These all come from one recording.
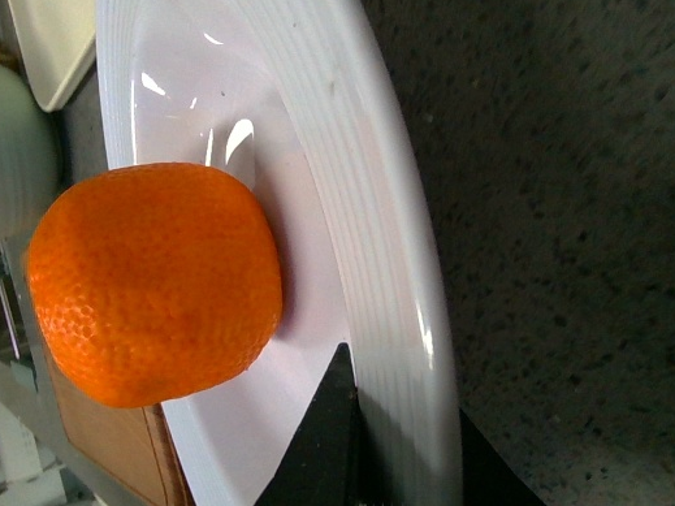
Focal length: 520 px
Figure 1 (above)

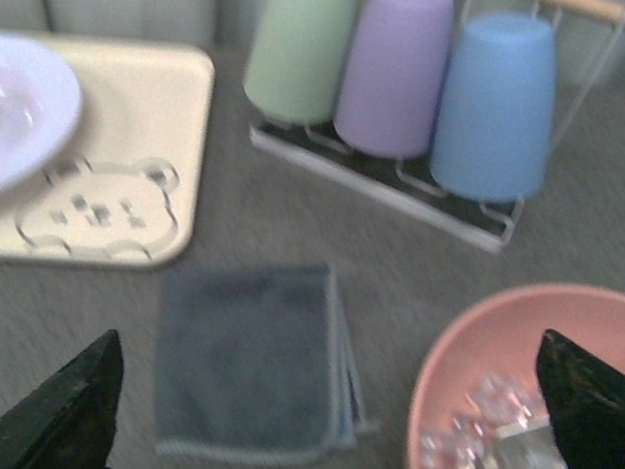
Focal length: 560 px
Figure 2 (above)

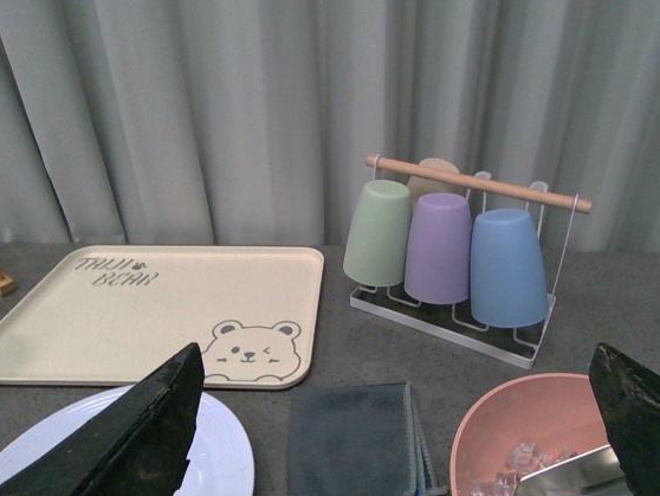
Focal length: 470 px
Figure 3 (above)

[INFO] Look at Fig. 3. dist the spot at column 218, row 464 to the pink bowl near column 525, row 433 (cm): 25
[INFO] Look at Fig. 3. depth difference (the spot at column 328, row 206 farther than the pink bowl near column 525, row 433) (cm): 37
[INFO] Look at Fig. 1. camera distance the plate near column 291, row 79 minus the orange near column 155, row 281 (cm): -5
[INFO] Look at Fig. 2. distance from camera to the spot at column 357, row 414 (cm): 34
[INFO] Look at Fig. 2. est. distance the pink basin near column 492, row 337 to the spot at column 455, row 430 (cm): 5
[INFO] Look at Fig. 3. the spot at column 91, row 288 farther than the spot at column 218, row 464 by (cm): 28
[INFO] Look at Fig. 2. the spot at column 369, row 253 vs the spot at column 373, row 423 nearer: spot at column 373, row 423
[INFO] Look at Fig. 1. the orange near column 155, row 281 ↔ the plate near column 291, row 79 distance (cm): 7
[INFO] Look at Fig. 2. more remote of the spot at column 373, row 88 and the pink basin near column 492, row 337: spot at column 373, row 88
